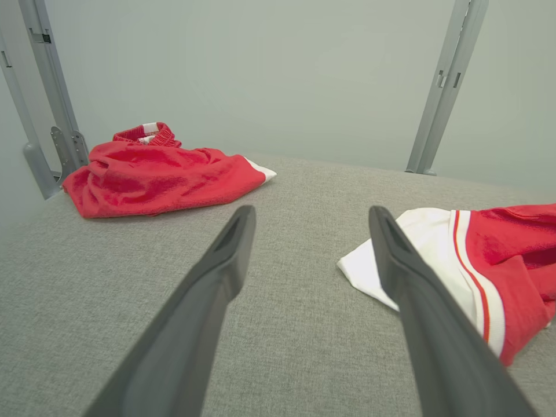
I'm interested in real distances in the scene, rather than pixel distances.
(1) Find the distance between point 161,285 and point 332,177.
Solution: ~25.2 cm
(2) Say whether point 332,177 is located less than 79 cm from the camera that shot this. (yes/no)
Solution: yes
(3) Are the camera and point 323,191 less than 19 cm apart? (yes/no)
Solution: no
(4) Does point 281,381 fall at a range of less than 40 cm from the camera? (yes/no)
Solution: yes
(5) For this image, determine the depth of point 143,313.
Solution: ~21.7 cm
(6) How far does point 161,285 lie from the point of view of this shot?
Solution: ~23.6 cm
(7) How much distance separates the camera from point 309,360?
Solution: ~19.1 cm
